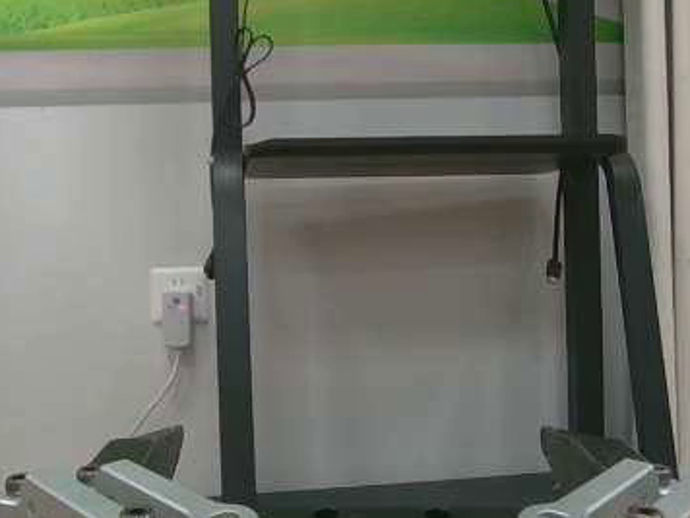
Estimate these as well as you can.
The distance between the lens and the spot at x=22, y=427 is 116.8 cm.
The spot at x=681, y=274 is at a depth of 112.3 cm.
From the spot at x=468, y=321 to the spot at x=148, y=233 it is 53.0 cm.
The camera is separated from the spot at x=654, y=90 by 112.3 cm.
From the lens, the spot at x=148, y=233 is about 118.2 cm away.
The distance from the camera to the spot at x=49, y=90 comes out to 116.2 cm.
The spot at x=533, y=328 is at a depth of 125.2 cm.
